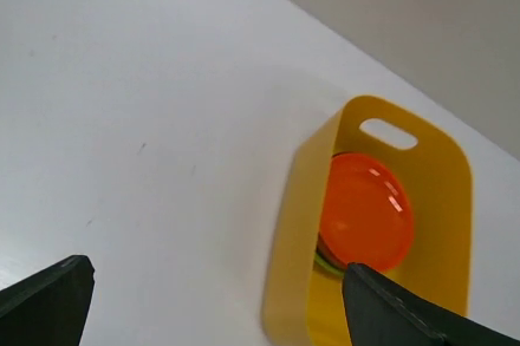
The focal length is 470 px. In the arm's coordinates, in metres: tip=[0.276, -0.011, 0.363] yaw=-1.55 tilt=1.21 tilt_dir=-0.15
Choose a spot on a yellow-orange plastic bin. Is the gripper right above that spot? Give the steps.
Yellow-orange plastic bin: pixel (303, 307)
Spot straight below the gripper: (74, 325)
Gap right in the image ≈ 0.188 m
Gap up in the image ≈ 0.017 m
Image right, in the arm's axes = (cos(yaw), sin(yaw)) = (cos(-1.55), sin(-1.55)) = (0.021, -1.000)
Image up, in the arm's axes = (-sin(yaw), cos(yaw)) = (1.000, 0.021)
Move = gap right * image right + gap up * image up = 0.188 * (0.021, -1.000) + 0.017 * (1.000, 0.021) = (0.021, -0.188) m
Goal = tip + move = (0.276, -0.011) + (0.021, -0.188) = (0.297, -0.199) m
Distance to move = sqrt(0.021^2 + (-0.188)^2) = 0.189 m
Lined up (within 0.02 m)? 0.189 >= 0.02, so no
